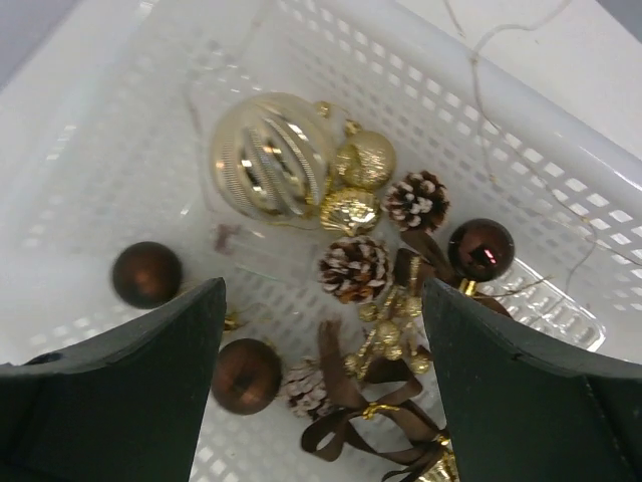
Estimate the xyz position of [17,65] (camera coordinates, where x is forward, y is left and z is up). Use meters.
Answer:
(0.352, 0.279, 0.161)

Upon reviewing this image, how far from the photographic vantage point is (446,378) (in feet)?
0.397

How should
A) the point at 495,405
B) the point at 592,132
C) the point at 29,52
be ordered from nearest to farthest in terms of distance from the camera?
the point at 495,405 → the point at 592,132 → the point at 29,52

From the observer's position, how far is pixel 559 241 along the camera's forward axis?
0.676 ft

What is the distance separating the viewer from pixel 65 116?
0.683ft

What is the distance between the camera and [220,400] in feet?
0.792

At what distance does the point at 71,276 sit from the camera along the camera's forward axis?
25.4 centimetres

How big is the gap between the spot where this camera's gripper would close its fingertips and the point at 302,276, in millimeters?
123

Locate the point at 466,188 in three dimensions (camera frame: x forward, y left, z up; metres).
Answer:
(0.227, -0.082, 0.032)

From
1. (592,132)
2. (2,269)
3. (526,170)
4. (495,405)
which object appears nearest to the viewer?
(495,405)

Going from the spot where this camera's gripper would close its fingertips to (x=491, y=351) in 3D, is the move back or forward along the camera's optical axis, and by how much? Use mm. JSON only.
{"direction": "back", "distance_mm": 61}

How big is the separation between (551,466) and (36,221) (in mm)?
269

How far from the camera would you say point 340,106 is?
26.1 centimetres

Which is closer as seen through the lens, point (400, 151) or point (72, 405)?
point (72, 405)

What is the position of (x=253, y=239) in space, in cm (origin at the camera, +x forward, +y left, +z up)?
(27.7, 5.1, 0.3)

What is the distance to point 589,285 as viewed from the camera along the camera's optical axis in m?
0.221

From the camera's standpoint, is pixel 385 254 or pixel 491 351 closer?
pixel 491 351

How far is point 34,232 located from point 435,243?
237 mm

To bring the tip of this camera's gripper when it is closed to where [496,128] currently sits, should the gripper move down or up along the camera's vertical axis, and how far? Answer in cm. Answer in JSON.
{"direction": "up", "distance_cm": 6.6}

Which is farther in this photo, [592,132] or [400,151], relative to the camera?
[400,151]

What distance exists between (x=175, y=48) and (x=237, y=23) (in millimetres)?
39

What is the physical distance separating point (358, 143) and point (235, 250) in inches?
4.55

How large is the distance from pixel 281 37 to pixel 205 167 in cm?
10.5

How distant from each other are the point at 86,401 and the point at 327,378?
0.186 m

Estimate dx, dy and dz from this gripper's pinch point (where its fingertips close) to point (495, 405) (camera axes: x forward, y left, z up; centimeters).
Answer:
(-6.3, -3.9, -1.9)

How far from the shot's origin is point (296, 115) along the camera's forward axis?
0.711 ft

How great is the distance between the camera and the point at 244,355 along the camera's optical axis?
9.60 inches
